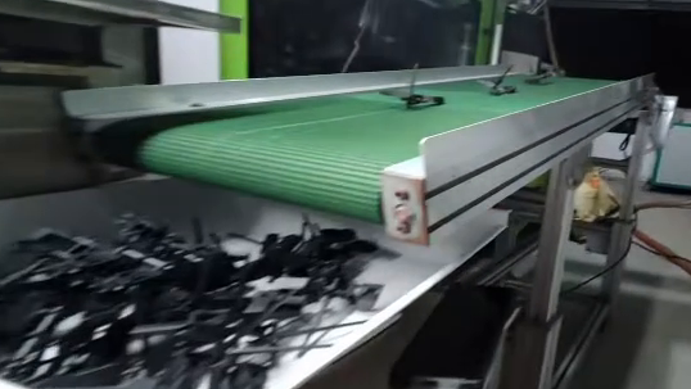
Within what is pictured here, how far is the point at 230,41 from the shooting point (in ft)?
2.819

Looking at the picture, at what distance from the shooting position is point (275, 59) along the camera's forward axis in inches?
57.71

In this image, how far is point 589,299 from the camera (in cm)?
126.2

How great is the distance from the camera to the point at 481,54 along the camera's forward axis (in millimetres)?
1505

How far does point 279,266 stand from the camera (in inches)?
21.26

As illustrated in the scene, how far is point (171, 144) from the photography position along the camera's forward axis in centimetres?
56.5

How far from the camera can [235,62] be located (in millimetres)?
879

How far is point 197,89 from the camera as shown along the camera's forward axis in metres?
0.718

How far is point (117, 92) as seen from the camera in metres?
0.739
